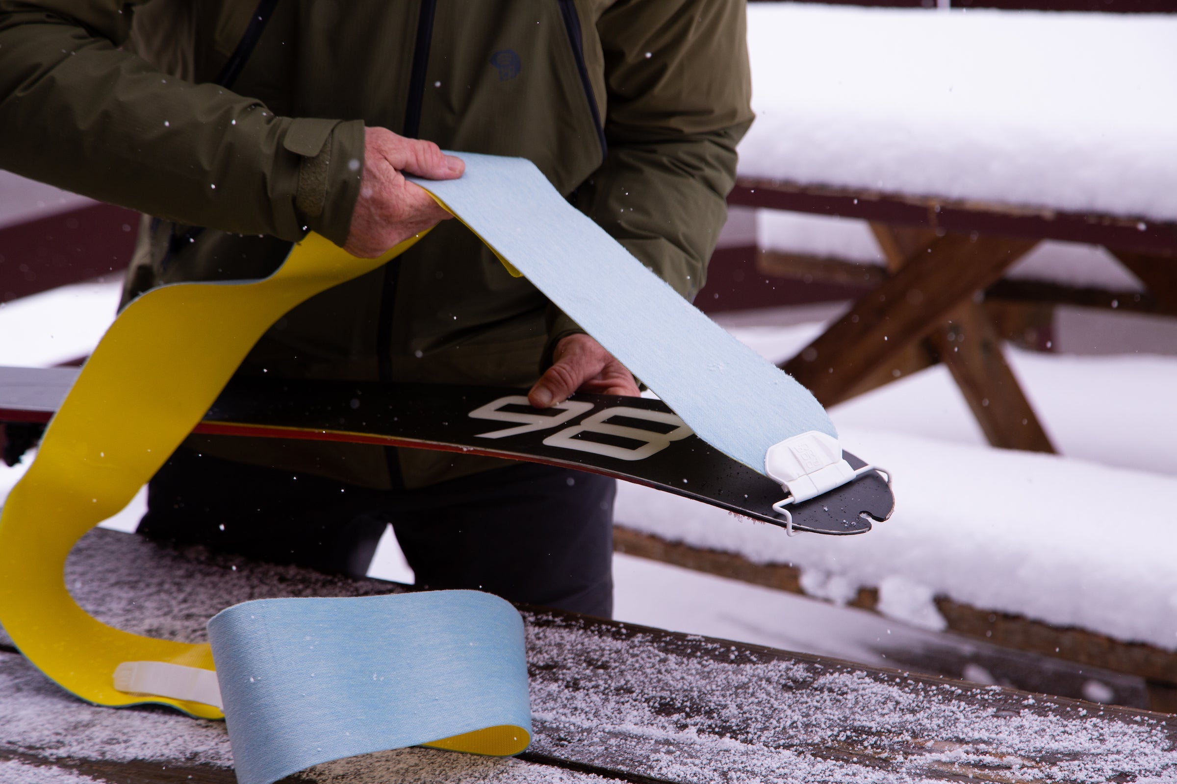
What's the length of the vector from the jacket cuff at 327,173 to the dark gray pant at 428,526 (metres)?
0.48
